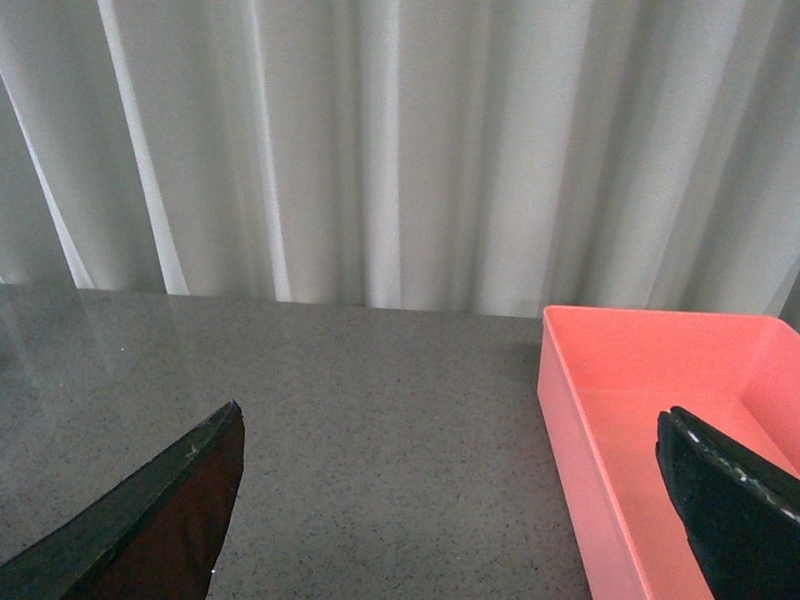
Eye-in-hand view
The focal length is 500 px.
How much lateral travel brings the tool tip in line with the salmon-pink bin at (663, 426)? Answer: Right: 4.4 cm.
